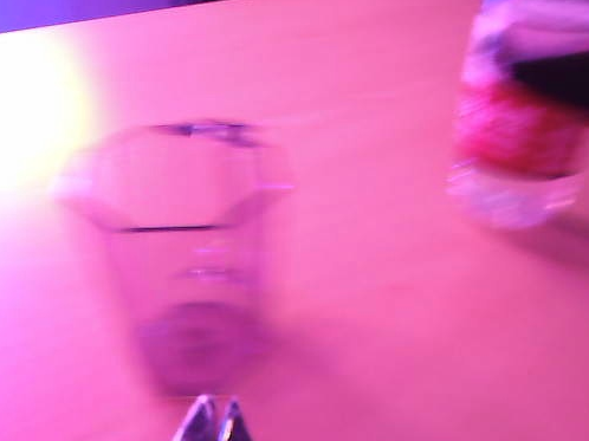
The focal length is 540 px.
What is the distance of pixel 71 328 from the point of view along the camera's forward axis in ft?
0.896

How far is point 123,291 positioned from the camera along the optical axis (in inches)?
7.78

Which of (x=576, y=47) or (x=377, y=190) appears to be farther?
(x=377, y=190)

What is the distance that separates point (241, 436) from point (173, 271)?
0.111m

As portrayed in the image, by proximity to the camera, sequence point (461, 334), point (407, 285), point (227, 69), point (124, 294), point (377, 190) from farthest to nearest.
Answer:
point (227, 69) → point (377, 190) → point (407, 285) → point (461, 334) → point (124, 294)

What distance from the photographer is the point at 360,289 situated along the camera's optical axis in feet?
1.005

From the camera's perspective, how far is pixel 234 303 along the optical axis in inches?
8.41

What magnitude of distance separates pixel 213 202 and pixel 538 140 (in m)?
0.180

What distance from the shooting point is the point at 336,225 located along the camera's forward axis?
1.163 ft

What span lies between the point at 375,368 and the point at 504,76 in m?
0.168

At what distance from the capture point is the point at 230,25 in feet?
2.268

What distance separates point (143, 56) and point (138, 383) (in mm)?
441

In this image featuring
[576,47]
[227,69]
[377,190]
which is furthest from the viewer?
[227,69]

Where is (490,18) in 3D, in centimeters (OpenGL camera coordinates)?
(10.6, 10.9, -29.3)

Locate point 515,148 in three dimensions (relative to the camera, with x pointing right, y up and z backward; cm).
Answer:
(12.3, 4.0, -30.6)

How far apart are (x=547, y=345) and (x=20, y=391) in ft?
0.836

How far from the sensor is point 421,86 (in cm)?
54.9

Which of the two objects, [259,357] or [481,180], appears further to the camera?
[481,180]

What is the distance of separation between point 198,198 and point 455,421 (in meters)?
0.155

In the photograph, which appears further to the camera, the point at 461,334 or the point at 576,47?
the point at 461,334

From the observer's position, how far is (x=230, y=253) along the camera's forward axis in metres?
0.193

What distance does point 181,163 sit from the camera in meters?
0.248

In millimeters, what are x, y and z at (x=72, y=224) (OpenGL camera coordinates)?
(-143, -2, -342)
